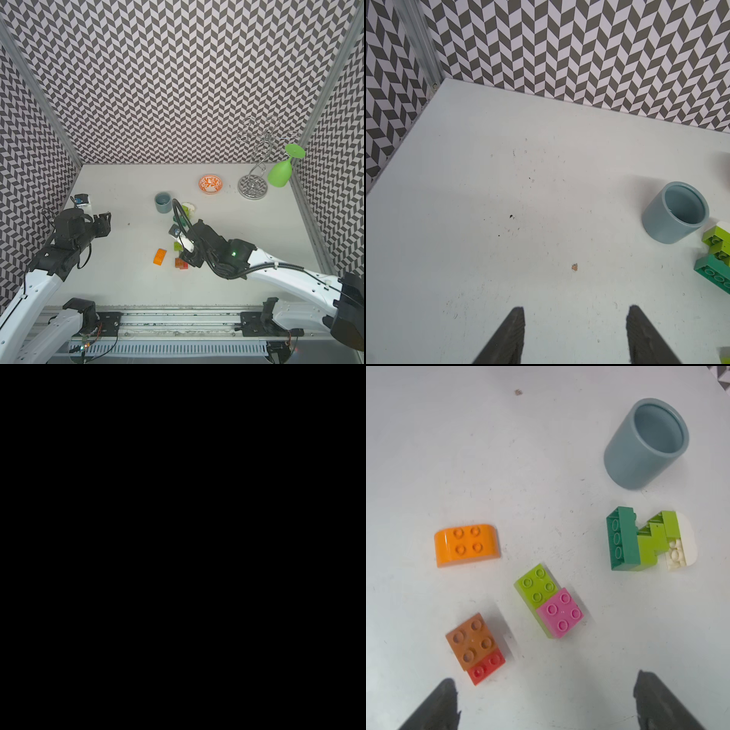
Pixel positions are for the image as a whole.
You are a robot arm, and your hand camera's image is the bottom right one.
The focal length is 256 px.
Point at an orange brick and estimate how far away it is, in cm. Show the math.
Location: (466, 544)
Edge pixels: (435, 549), (497, 539)
Apparent size = √((497 - 435)² + (549 - 539)²) = 63 px
Real size ≈ 6.2 cm
Distance from the camera = focal length × real size / apparent size = 256 × 6.2 / 63 = 25.2 cm
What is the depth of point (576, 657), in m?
0.264
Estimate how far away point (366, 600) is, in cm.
23.4
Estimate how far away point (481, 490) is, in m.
0.293
